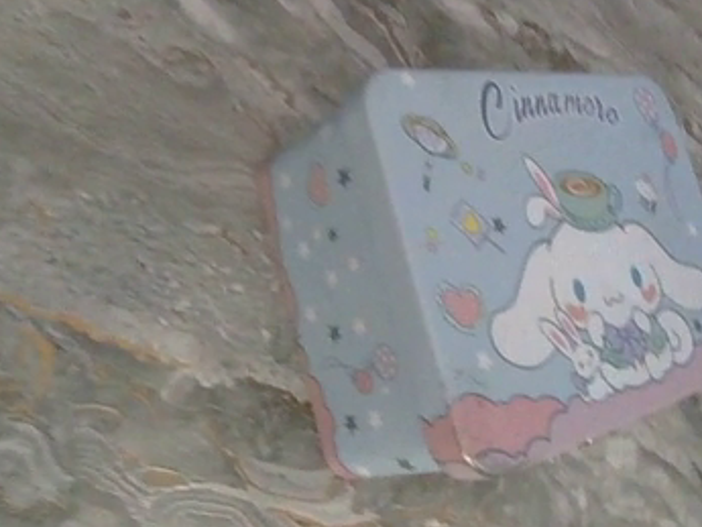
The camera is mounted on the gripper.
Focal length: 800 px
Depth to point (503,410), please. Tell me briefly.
The camera is 9.6 inches from point (503,410).
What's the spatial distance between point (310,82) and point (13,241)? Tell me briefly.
Just about 5.6 inches.
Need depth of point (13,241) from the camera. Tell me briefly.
Approximately 9.7 inches.
